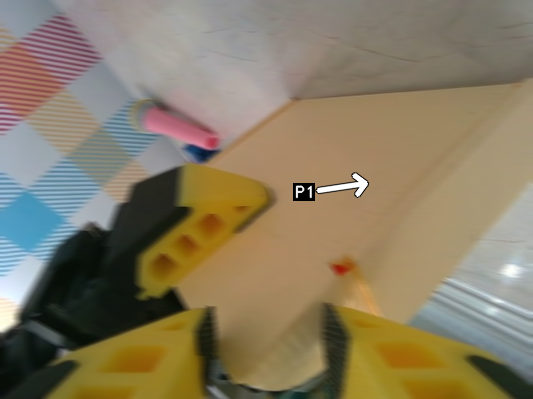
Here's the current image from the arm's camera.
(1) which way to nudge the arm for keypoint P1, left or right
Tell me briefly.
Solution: That's right.
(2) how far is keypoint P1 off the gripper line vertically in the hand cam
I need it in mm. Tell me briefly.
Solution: 24 mm up relative to the gripper axis.
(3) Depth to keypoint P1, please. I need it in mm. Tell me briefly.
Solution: Somewhere near 124 mm.
